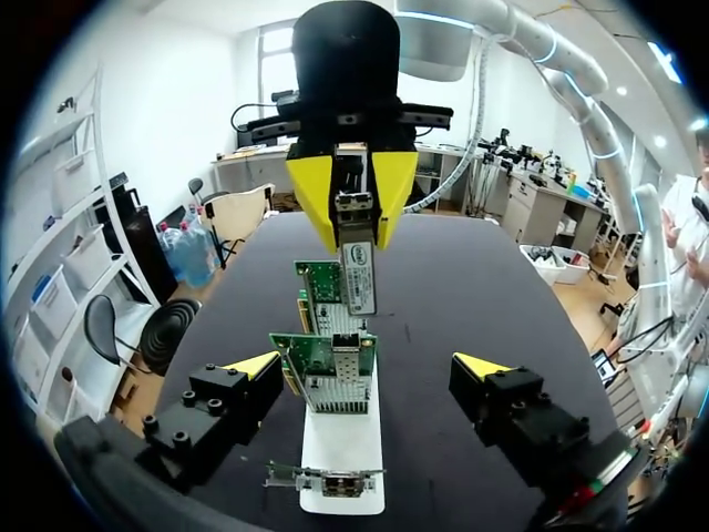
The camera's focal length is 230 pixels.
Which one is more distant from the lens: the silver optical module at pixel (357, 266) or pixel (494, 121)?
pixel (494, 121)
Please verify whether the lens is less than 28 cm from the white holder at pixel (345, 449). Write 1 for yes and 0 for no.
1
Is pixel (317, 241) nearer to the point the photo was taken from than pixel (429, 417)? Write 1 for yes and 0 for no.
0
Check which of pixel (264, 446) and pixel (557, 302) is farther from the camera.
pixel (557, 302)
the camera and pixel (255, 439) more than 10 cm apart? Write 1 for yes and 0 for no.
1
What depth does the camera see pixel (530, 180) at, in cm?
149.9
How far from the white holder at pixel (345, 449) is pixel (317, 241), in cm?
41.7
